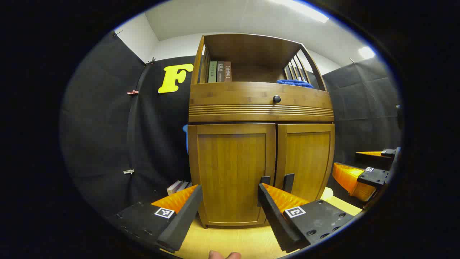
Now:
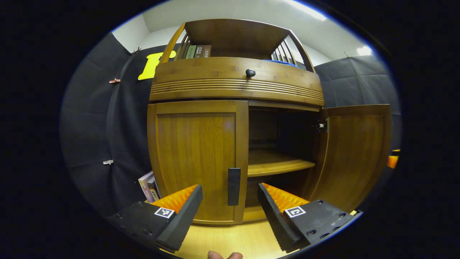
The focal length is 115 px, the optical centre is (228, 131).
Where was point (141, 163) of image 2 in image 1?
[163, 172]
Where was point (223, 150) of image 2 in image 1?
[256, 164]
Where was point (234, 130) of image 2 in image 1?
[265, 147]
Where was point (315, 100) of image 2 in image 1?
[326, 117]
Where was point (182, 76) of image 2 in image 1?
[218, 100]
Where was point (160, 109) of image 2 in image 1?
[201, 130]
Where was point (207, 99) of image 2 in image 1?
[243, 122]
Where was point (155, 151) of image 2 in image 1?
[195, 166]
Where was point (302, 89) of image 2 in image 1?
[316, 109]
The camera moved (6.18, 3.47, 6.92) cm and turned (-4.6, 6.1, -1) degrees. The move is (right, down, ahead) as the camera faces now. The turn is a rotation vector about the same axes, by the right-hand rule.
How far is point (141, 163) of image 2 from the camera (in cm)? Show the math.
In image 1: (163, 172)
Lens distortion: too large to triangulate
Estimated depth ≈ 65.3 cm
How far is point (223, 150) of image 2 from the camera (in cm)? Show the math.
In image 1: (256, 164)
Lens distortion: too large to triangulate
Estimated depth ≈ 29.3 cm
